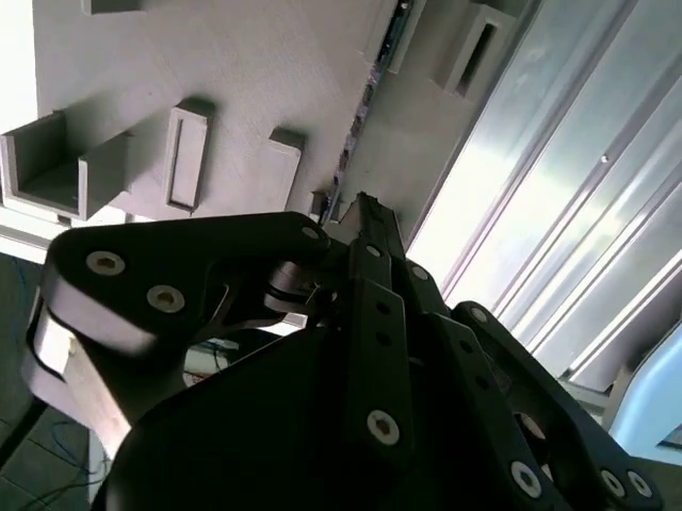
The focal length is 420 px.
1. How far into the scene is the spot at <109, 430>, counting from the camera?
Close to 2.7 inches.
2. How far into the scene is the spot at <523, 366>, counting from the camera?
Close to 4.2 inches.
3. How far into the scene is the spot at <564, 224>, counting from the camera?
Close to 9.5 inches.
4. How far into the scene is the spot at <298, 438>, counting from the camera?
Close to 2.6 inches.
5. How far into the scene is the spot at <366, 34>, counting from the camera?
Close to 7.4 inches.
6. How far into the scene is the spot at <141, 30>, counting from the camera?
Close to 7.5 inches.
